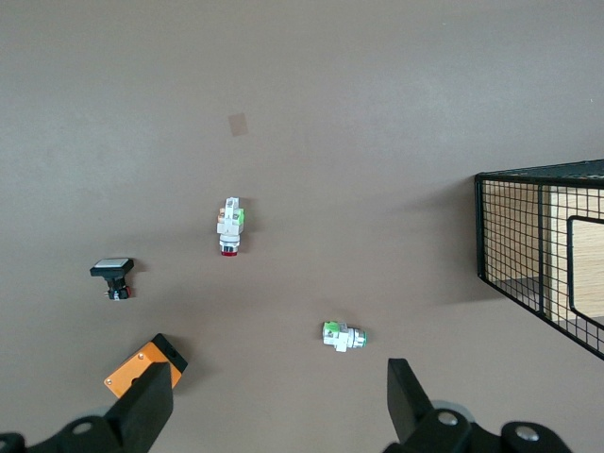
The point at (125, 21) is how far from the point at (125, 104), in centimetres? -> Straight line: 10.9 cm.
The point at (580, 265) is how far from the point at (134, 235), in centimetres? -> Straight line: 57.0 cm.
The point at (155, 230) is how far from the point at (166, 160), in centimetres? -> Straight line: 10.6 cm.
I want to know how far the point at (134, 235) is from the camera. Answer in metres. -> Depth: 0.549 m.
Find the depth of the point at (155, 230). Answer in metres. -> The depth is 0.548 m.
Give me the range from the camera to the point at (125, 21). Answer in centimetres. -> 49.6 cm or so.
